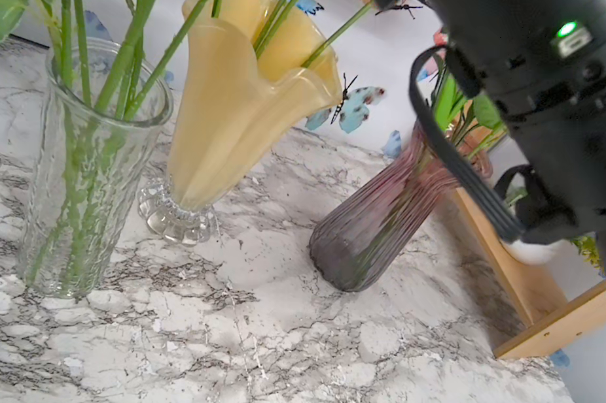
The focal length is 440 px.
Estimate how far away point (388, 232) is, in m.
0.489
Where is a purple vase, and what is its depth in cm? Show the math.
Pixel: (363, 234)
Edges: (358, 190), (409, 241)
Size in pixels = √((409 - 358)² + (241 - 190)²) = 72 px
True size ≈ 7.9 cm
Distance = focal length · true size / size in pixels = 440 · 7.9 / 72 = 48.3 cm
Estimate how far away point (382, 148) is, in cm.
84.3
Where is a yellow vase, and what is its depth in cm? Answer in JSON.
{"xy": [245, 95], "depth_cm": 32.5}
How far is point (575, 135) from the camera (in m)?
0.120
